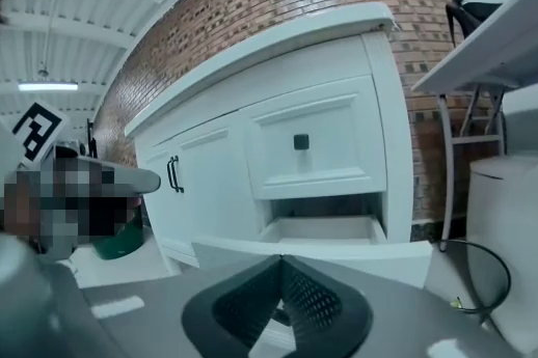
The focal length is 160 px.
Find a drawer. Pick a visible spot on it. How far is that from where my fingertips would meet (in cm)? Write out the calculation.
Where the fingertips would meet: at (273, 250), depth ≈ 10.7 cm
Drawer: at (314, 142), depth ≈ 30.1 cm
Ahead = object depth - fingertip depth = 30.1 - 10.7 = 19.4 cm
Right of the fingertips ≈ 6.7 cm
Down from the fingertips ≈ -11.9 cm
Distance = sqrt(ahead^2 + right^2 + down^2) = sqrt(19.4^2 + 6.7^2 + (-11.9)^2) = 23.7 cm
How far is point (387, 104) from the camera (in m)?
0.24
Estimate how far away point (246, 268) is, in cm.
8.8
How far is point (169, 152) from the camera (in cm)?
47.3
